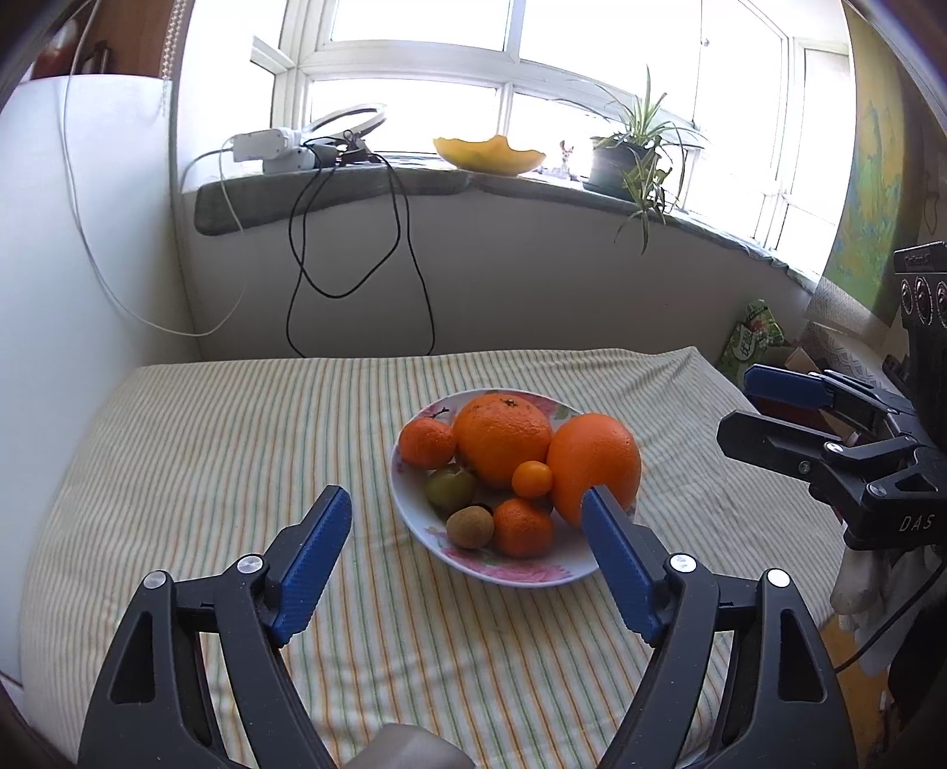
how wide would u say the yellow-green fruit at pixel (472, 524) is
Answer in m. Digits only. 0.027
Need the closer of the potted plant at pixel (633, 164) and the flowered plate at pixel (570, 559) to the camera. flowered plate
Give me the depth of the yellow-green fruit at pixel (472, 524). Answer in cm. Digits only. 19.7
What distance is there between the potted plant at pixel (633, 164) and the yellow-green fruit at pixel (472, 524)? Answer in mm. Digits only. 574
